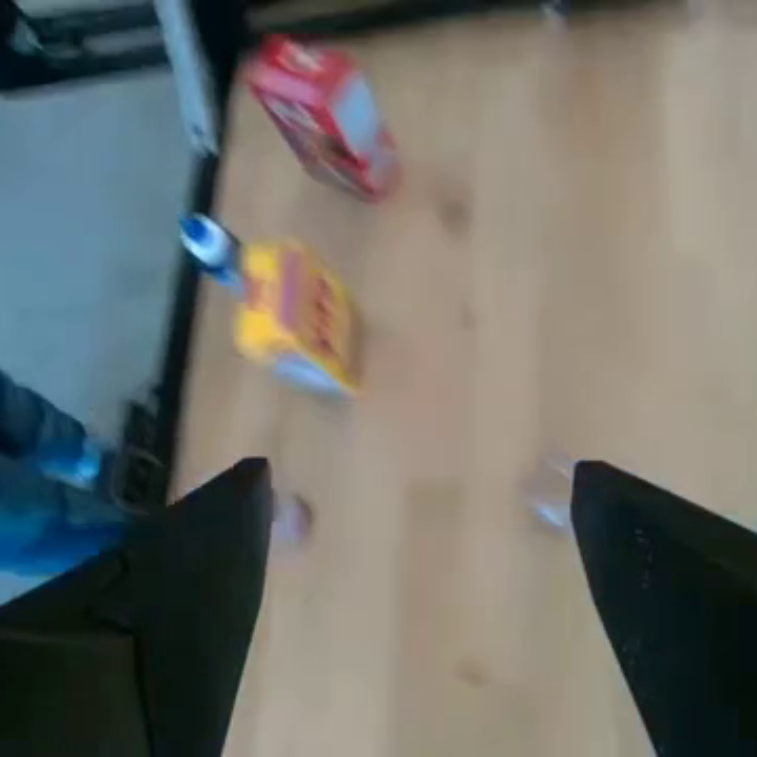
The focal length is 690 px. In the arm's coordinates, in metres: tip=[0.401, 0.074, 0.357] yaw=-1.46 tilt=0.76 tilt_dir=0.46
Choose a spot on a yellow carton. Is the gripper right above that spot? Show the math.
Yellow carton: pixel (295, 335)
Spot straight below the gripper: (556, 587)
Error right in the image: about -0.135 m
Error up in the image: about 0.144 m
Image right, in the arm's axes = (cos(yaw), sin(yaw)) = (cos(-1.46), sin(-1.46)) = (0.111, -0.994)
Image up, in the arm's axes = (-sin(yaw), cos(yaw)) = (0.994, 0.111)
Move = error right * image right + error up * image up = -0.135 * (0.111, -0.994) + 0.144 * (0.994, 0.111) = (0.128, 0.150) m
Target = tip + move = (0.401, 0.074) + (0.128, 0.150) = (0.529, 0.224) m
Length of the move = sqrt(0.128^2 + 0.150^2) = 0.197 m
Lined up (within 0.02 m)? 0.197 >= 0.02, so no
